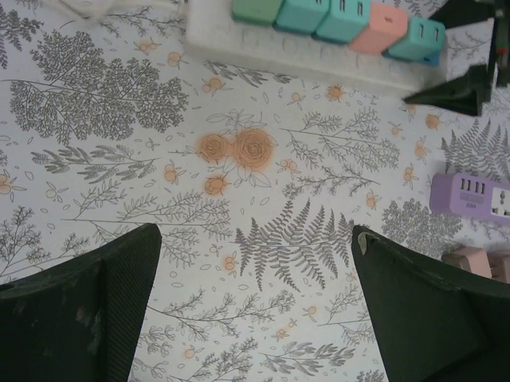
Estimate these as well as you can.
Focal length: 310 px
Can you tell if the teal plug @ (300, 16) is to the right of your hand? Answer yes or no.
yes
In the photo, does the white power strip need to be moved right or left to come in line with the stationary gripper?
right
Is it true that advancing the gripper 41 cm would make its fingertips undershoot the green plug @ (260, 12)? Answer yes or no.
no
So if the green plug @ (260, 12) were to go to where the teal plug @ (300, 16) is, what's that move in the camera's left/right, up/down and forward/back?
3.6 cm to the right / 0.5 cm down / 0.3 cm back
